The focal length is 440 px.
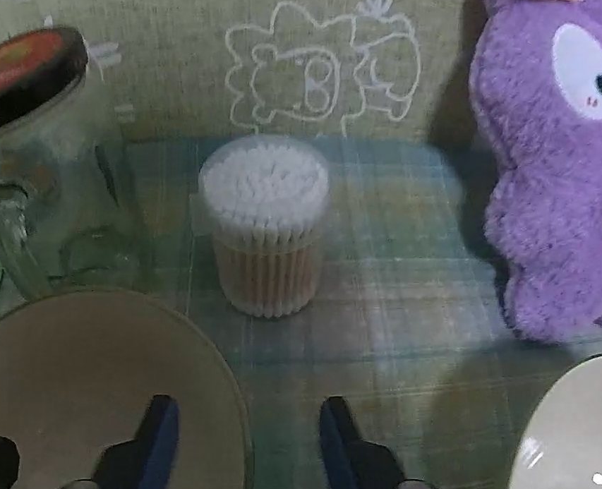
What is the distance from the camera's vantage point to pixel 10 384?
0.13 metres

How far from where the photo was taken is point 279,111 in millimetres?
286

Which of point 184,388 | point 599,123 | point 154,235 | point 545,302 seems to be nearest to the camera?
point 184,388

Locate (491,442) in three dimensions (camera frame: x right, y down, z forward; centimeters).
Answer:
(9.5, 9.1, 18.0)

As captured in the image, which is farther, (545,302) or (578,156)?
(545,302)

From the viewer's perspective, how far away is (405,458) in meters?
0.18

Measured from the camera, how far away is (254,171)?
18.3cm

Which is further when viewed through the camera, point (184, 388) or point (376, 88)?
point (376, 88)

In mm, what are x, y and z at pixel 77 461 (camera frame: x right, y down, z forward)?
(-87, 85, 140)

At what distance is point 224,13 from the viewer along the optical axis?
9.02 inches

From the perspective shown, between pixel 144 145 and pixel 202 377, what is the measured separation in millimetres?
215

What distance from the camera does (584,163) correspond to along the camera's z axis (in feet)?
0.57

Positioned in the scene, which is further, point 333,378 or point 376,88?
point 376,88

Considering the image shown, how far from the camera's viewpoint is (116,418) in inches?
5.74

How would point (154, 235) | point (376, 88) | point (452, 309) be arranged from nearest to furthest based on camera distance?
point (452, 309) → point (154, 235) → point (376, 88)

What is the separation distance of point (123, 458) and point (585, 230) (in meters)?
0.21

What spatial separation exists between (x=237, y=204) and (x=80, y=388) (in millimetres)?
97

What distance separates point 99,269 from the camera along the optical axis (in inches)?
7.33

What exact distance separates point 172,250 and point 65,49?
13.9cm

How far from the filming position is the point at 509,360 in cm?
20.8

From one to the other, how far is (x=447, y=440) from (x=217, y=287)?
0.468ft

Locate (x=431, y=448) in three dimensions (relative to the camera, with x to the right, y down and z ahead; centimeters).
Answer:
(6.3, 9.1, 17.8)

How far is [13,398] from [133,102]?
8.12 inches
